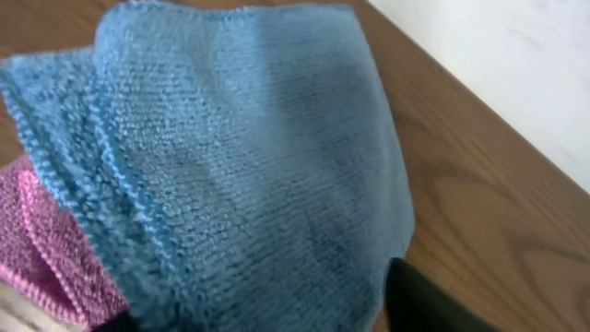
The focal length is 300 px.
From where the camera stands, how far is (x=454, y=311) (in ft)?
0.20

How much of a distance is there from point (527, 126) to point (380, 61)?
0.17 m

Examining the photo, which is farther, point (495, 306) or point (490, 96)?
point (490, 96)

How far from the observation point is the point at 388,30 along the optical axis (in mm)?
264

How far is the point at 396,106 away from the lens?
25.3 cm

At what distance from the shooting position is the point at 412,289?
0.245 ft

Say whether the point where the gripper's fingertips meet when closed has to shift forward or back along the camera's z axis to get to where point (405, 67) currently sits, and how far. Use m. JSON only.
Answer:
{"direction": "forward", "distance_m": 0.168}

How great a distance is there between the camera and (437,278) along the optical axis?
0.784 feet

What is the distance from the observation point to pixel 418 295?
0.07 meters

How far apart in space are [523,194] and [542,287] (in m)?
0.09

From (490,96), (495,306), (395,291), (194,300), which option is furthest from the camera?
(490,96)

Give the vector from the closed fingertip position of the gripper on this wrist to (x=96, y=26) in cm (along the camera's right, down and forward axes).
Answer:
(-12.7, -12.3, 9.3)

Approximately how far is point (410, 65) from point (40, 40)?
0.27 m

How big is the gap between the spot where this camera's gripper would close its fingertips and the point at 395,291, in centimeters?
3.1

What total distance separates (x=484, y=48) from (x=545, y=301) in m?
0.23

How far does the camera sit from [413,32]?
0.27m

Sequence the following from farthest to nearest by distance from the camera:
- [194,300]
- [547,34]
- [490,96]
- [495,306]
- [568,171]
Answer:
1. [568,171]
2. [490,96]
3. [495,306]
4. [547,34]
5. [194,300]

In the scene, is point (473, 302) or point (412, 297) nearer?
point (412, 297)

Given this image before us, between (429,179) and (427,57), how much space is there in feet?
0.37

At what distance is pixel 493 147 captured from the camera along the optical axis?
282 mm

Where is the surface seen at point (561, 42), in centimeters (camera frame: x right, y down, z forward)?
(20.4, -9.5, 22.8)

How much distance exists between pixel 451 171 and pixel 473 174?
2.6 centimetres

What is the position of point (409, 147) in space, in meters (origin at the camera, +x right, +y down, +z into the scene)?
(0.094, -0.017, 0.250)

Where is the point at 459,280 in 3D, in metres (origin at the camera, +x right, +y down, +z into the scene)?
(0.134, 0.094, 0.245)

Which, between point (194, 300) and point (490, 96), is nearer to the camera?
point (194, 300)

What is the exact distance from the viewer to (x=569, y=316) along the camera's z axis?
277 mm

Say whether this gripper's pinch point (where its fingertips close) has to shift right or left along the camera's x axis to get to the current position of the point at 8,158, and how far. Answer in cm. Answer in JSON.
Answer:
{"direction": "left", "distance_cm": 15.8}
